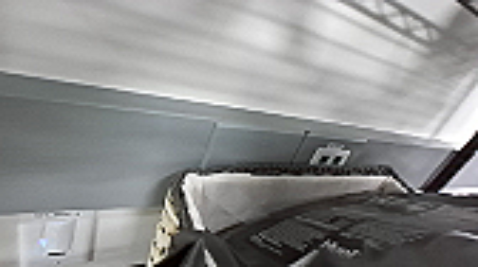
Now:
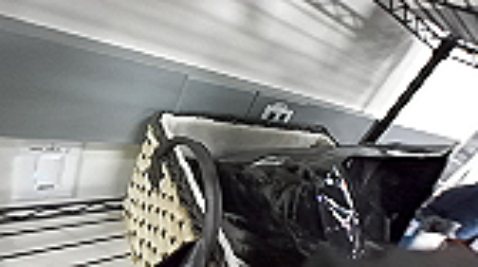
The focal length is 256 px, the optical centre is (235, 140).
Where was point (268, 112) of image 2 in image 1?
[320, 155]
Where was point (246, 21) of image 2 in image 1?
[290, 47]
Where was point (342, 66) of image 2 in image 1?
[411, 89]
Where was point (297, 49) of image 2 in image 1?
[354, 74]
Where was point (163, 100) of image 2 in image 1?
[188, 153]
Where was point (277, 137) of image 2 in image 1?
[332, 185]
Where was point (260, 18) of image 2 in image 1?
[308, 42]
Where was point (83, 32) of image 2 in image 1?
[88, 80]
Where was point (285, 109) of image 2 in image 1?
[341, 149]
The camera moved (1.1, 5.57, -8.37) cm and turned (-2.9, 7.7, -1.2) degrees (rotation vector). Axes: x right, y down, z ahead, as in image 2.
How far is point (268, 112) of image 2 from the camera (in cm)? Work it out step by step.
Match in image 1: (320, 155)
Lens distortion: small
With the camera's turn undone = (320, 155) rotated by (2.9, -7.7, 1.2) degrees = (283, 143)
Disparity in y = 143 - 112 = 31 px
Pixels from centre = 143 - 140 = 3 px
Depth = (focal length * move down - pixels from centre * move ahead) / disparity = (256 * 5.57 - 3 * (-8.37)) / 31 = (1425.92 - (-25.11)) / 31 = 1451.03 / 31 = 46.8 cm
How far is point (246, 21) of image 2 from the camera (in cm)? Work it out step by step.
Match in image 1: (290, 47)
Lens distortion: small
With the camera's turn undone = (290, 47) rotated by (2.9, -7.7, 1.2) degrees = (258, 35)
Disparity in y = 35 - 21 = 14 px
Pixels from centre = 35 - 140 = -105 px
Depth = (focal length * move down - pixels from centre * move ahead) / disparity = (256 * 5.57 - (-105) * (-8.37)) / 14 = (1425.92 - 878.85) / 14 = 547.07 / 14 = 39.1 cm
